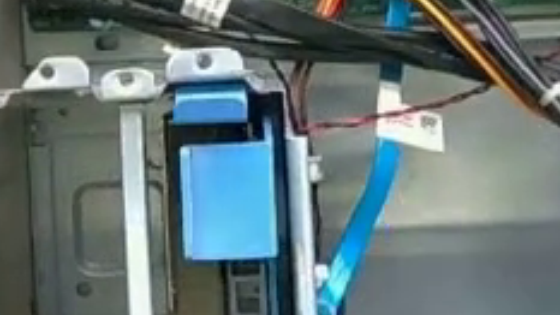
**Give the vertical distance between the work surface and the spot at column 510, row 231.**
0.0 cm.

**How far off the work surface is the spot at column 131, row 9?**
7.2 cm.

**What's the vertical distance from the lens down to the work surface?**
37.2 cm.

